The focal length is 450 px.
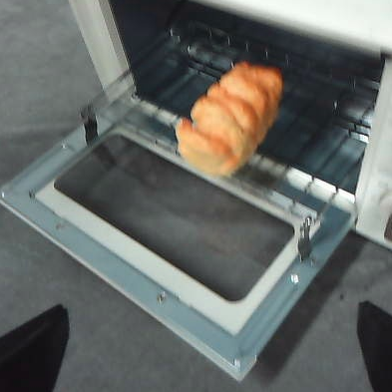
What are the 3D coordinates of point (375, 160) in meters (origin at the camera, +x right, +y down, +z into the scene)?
(0.122, -0.024, 0.303)

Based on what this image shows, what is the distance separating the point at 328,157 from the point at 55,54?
0.420 m

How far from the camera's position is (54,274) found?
16.53 inches

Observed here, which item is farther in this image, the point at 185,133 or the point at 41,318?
the point at 185,133

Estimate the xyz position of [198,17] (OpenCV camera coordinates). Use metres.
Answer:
(0.004, -0.198, 0.508)

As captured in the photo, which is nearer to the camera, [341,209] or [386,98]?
[386,98]

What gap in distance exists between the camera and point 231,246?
414 mm

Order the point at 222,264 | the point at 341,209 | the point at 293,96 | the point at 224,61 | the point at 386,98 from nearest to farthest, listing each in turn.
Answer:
the point at 386,98 < the point at 341,209 < the point at 222,264 < the point at 293,96 < the point at 224,61

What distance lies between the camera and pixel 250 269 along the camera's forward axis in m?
0.395

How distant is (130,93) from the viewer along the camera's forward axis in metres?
0.491

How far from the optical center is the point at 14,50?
663mm

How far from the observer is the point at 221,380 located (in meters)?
0.338

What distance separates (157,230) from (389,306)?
217 millimetres

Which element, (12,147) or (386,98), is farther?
(12,147)

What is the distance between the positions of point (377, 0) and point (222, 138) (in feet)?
0.437

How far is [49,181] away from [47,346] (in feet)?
1.155

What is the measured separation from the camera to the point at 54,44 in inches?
25.96

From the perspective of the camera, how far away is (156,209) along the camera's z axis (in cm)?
45.2

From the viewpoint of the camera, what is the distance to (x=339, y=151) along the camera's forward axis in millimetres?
431

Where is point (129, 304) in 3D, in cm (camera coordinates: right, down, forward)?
(-5.8, 9.5, 39.0)

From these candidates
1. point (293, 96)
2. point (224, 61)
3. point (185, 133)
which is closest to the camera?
point (185, 133)

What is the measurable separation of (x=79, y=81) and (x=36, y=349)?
54.1 cm

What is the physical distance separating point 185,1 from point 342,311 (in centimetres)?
35.5
